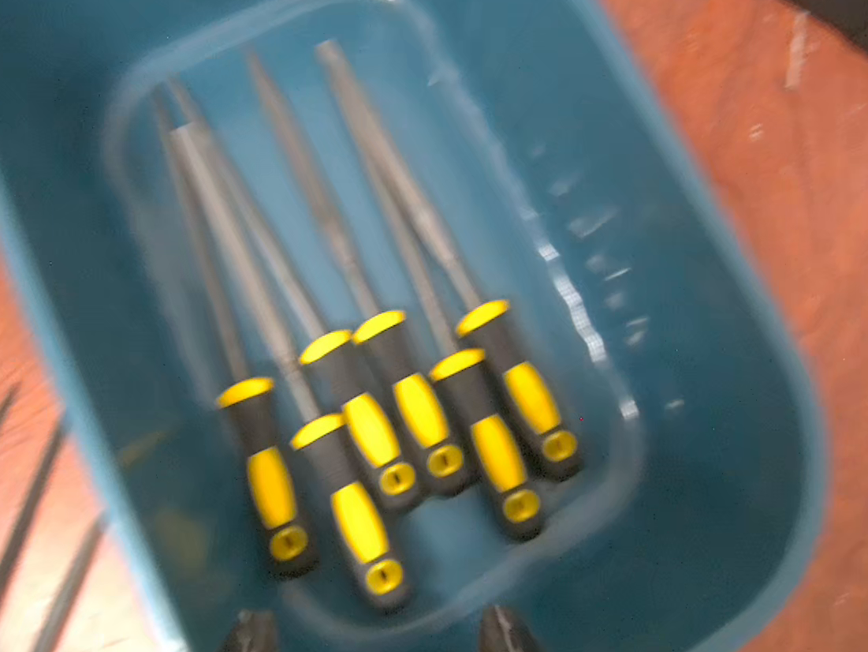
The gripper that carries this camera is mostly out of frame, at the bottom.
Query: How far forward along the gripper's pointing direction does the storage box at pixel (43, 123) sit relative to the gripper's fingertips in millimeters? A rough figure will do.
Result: 119 mm
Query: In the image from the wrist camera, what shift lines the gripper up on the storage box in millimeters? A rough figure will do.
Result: Left 113 mm and up 71 mm
